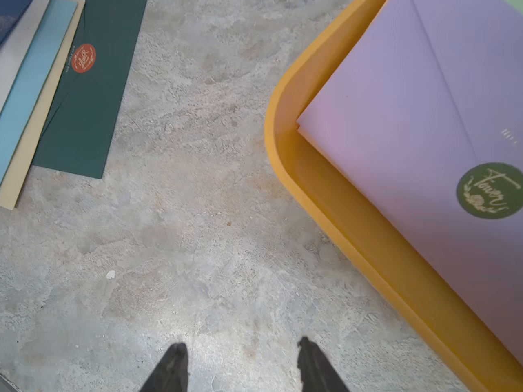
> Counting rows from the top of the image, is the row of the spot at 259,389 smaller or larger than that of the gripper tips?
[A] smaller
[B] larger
[B] larger
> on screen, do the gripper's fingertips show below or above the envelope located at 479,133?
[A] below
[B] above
[A] below
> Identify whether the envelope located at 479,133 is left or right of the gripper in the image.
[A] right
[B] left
[A] right
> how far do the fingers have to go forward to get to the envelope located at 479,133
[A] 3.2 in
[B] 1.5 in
[A] 3.2 in
